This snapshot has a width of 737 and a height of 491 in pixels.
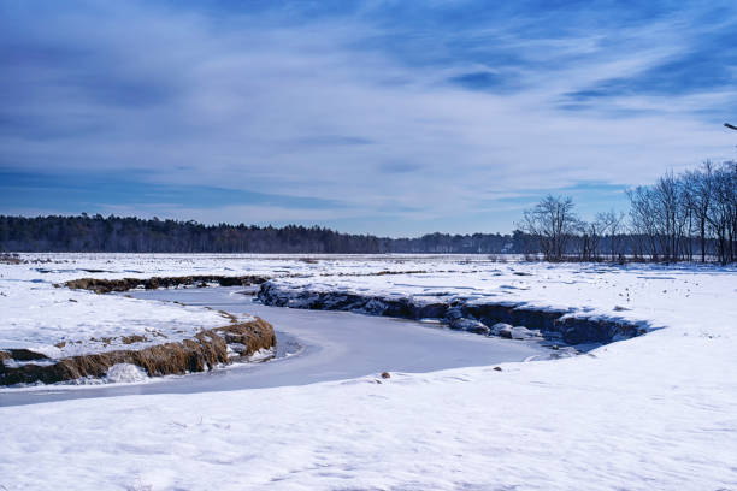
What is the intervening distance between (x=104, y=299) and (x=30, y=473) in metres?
13.0

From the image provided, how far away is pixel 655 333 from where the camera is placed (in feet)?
35.8

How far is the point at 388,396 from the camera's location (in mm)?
6109

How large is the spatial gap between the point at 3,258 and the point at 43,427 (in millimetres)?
64487

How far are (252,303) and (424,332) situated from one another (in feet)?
33.4

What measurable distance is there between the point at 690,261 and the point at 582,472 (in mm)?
55960

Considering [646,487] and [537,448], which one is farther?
[537,448]

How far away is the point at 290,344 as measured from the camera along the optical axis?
13000 millimetres

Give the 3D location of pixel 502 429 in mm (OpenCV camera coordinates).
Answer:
(1169, 1599, 4719)

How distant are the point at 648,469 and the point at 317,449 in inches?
93.6

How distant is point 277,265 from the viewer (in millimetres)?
53438

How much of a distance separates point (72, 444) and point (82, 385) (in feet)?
15.1

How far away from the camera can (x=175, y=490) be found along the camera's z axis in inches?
136

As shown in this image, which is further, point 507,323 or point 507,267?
point 507,267

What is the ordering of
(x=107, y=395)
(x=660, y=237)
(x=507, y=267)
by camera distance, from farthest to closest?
(x=660, y=237)
(x=507, y=267)
(x=107, y=395)

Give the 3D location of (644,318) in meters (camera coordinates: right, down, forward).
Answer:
(6.61, 1.74, 12.96)

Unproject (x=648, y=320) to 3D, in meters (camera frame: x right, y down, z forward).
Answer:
(6.53, 1.76, 12.64)

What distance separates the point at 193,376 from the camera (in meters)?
9.41

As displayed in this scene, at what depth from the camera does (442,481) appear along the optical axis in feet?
11.7

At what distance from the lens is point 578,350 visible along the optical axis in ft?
39.8

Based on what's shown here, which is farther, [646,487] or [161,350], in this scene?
[161,350]

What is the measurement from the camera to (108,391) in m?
8.01

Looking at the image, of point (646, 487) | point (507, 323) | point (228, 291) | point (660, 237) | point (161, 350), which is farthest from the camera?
point (660, 237)
